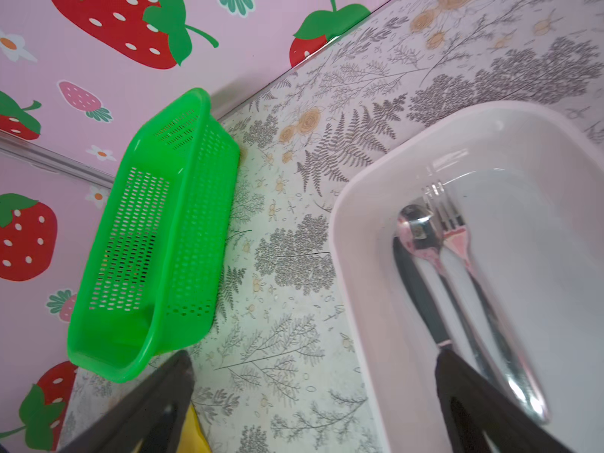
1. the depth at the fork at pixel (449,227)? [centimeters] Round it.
around 21 centimeters
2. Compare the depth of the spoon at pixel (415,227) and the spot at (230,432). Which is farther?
the spot at (230,432)
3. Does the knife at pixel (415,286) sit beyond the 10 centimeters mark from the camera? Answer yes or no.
yes
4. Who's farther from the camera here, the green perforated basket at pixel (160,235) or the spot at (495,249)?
the green perforated basket at pixel (160,235)
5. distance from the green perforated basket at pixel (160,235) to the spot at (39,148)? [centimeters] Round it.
around 44 centimeters
